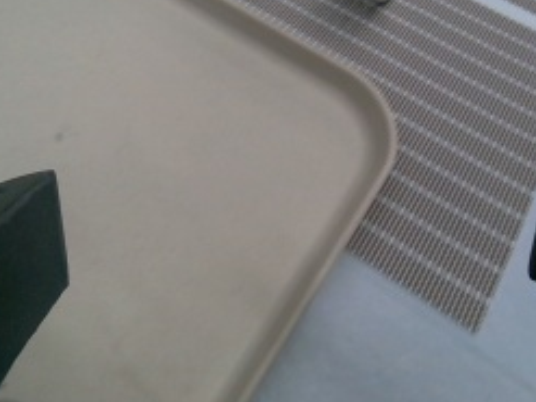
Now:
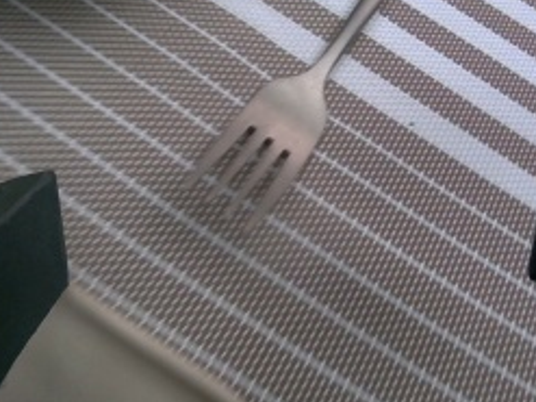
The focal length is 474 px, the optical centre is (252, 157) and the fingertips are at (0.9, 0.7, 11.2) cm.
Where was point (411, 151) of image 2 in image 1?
[455, 1]
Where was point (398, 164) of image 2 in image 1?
[447, 6]
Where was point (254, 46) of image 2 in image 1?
out of view
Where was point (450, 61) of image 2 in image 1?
out of view
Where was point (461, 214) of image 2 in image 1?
[490, 32]
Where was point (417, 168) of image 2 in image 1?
[460, 9]
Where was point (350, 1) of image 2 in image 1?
out of view
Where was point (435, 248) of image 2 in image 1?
[474, 46]
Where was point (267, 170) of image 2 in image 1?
[367, 4]
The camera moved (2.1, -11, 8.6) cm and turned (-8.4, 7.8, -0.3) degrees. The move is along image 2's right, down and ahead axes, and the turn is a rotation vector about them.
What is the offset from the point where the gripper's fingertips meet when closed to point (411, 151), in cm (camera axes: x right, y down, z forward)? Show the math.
Match in image 1: (455, 1)
Lens distortion: small
Corrected for the turn = (455, 1) rotated by (8.4, -7.8, 0.3) degrees = (393, -70)
Shift in y = -70 − 151 = -221 px
Pixels from centre = -70 − 157 = -227 px
Depth = (focal length × move down − pixels from centre × move ahead) / shift = (474 × (-11) − (-227) × 8.6) / (-221) = (-5214 − (-1952.2)) / (-221) = -3261.8 / (-221) = 14.8 cm
Right of the camera = (x − centre x) × depth / focal length = (411 − 252) × 14.8 / 474 = 5.0 cm
Down from the camera = (y − centre y) × depth / focal length = (151 − 157) × 14.8 / 474 = -0.2 cm
Offset = (right, down, depth) − fingertips = (5.0, -0.2, 14.8) − (0.9, 0.7, 11.2) = (4.1, -0.9, 3.6) cm
Is that point where the fingertips would close? no
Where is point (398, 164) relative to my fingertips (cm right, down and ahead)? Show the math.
Match in image 1: (447, 6)
Lens distortion: small
Corrected for the turn = (447, 6) rotated by (8.4, -7.8, 0.3) degrees = (385, -65)
Shift in y = -65 − 164 = -229 px
Pixels from centre = -65 − 157 = -222 px
Depth = (focal length × move down − pixels from centre × move ahead) / shift = (474 × (-11) − (-222) × 8.6) / (-229) = (-5214 − (-1909.2)) / (-229) = -3304.8 / (-229) = 14.4 cm
Right of the camera = (x − centre x) × depth / focal length = (398 − 252) × 14.4 / 474 = 4.4 cm
Down from the camera = (y − centre y) × depth / focal length = (164 − 157) × 14.4 / 474 = 0.2 cm
Offset = (right, down, depth) − fingertips = (4.4, 0.2, 14.4) − (0.9, 0.7, 11.2) = (3.5, -0.5, 3.2) cm
Is that point where the fingertips would close? no
